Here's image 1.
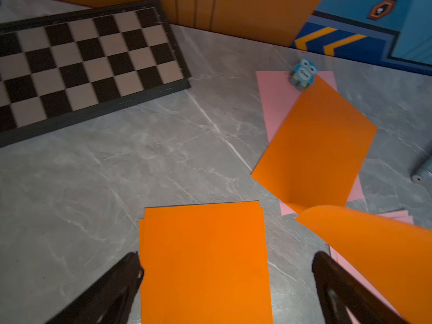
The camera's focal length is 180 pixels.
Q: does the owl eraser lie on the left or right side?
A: right
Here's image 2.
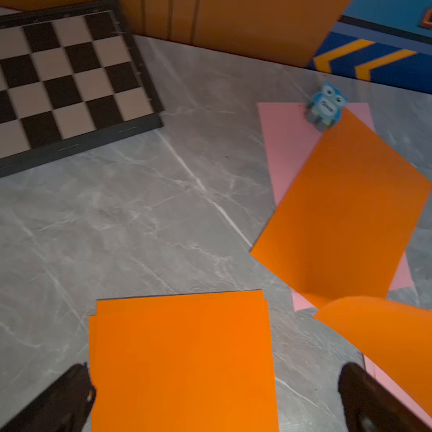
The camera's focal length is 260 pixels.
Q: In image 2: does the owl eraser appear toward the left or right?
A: right
